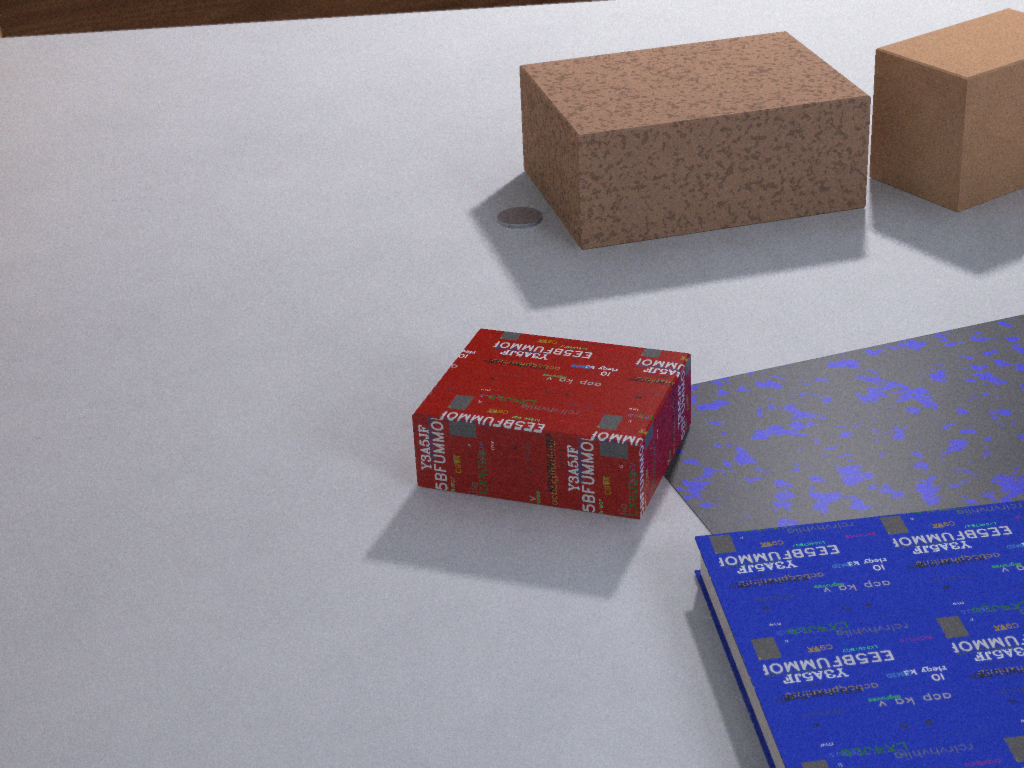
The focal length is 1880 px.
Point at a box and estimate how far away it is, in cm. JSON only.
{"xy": [554, 422], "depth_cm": 64.2}
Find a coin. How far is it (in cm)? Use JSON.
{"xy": [520, 217], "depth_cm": 86.9}
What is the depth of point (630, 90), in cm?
85.9
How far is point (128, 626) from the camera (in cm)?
60.1
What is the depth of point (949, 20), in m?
1.10
